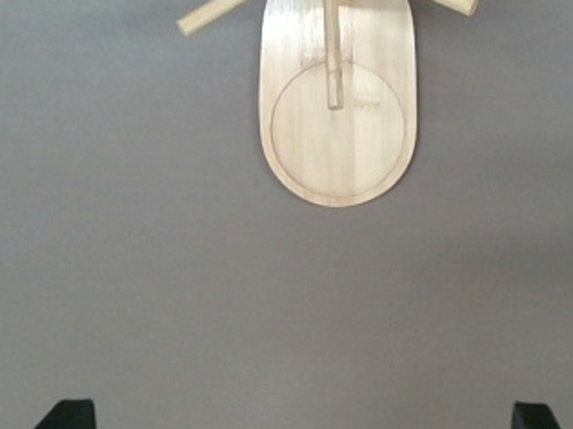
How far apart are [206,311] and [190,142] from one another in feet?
0.521

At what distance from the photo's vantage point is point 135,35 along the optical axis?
63.1 cm

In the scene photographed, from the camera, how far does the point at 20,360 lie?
2.313 ft

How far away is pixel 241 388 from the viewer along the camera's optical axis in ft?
2.250

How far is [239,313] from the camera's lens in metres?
0.671

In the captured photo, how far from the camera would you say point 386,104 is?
0.605 meters

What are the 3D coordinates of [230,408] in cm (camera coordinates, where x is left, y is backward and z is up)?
(5.3, -69.1, -18.5)

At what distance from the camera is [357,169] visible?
2.035 feet

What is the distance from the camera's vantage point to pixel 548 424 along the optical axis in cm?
13.6

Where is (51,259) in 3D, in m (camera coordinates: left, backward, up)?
(0.217, -0.681, -0.041)

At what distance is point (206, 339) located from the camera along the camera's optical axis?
0.679 meters

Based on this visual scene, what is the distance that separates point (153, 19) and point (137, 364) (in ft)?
1.060

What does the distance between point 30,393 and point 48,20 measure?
35.5cm

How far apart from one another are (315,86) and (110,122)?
0.190 m

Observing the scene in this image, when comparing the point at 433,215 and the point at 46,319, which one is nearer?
the point at 433,215

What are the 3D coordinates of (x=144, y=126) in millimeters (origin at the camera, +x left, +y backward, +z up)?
(127, -646, 80)

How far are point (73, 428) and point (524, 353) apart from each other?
1.884ft

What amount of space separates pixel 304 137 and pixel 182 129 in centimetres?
11.1

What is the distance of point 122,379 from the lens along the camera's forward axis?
698 millimetres

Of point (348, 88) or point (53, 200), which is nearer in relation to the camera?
point (348, 88)

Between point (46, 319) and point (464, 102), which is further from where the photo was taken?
point (46, 319)
